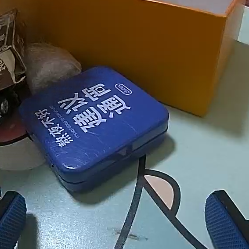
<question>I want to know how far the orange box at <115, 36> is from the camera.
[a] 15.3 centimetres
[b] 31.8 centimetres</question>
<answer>a</answer>
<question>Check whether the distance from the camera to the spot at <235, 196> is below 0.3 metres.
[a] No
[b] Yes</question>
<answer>b</answer>
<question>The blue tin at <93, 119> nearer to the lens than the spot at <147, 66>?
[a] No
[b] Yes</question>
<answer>b</answer>
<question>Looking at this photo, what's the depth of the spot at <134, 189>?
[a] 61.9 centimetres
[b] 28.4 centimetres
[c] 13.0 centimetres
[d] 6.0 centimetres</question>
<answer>c</answer>
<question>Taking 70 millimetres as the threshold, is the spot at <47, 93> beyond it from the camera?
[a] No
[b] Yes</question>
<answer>b</answer>
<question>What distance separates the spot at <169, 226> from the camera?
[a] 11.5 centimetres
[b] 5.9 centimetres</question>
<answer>a</answer>
